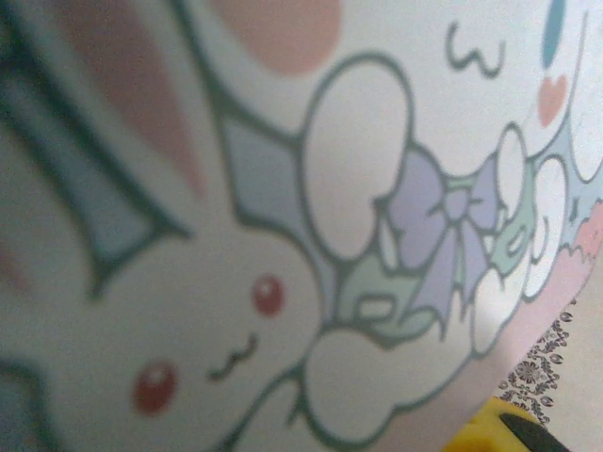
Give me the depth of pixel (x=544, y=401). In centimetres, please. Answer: Roughly 50.5 cm.
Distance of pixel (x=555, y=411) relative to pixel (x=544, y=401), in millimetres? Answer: Roughly 16 mm.
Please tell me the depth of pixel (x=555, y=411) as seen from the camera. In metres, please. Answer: Roughly 0.496 m.
